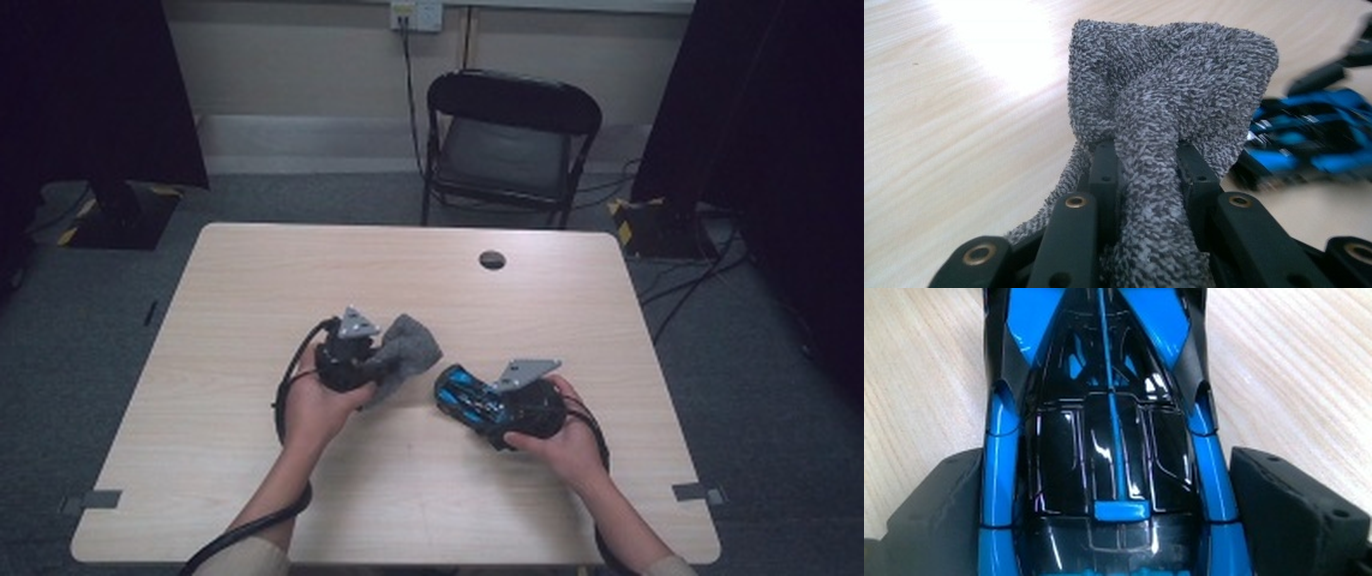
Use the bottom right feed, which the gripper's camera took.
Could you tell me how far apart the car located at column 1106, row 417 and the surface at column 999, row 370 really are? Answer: 29 mm.
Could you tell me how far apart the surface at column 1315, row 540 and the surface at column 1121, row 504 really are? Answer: 33 mm.
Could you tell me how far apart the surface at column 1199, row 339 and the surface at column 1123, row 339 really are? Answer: 21 mm.
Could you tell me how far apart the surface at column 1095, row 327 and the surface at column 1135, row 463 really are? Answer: 37 mm.
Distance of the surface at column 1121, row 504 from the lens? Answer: 70 mm.
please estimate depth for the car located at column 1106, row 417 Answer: 78 mm.
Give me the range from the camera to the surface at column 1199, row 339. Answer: 100 mm.
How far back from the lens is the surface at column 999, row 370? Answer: 87 mm.
